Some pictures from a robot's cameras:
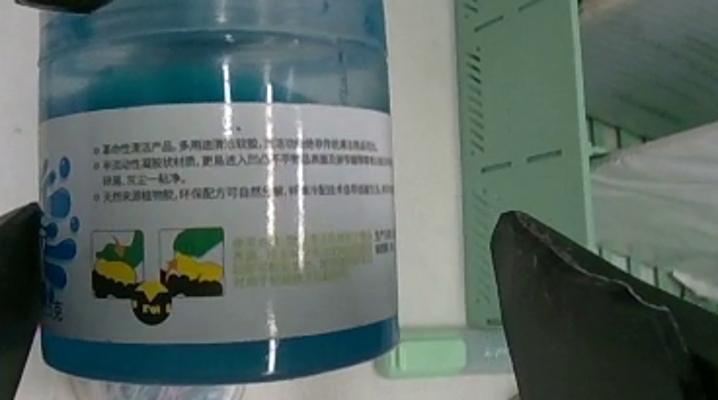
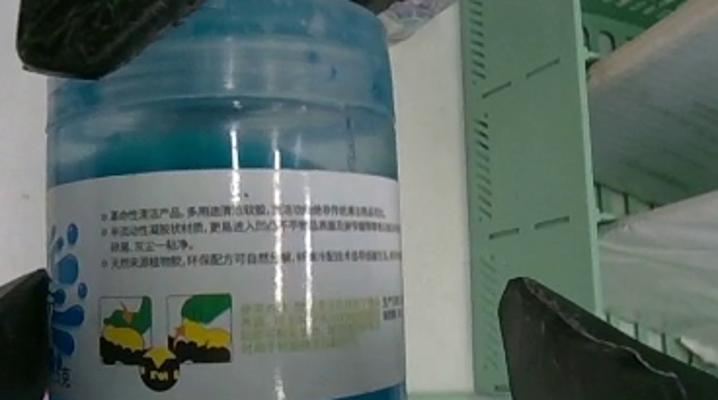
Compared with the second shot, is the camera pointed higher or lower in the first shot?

lower

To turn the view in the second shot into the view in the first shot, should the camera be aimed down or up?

down

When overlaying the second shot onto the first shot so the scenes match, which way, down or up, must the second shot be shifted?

up

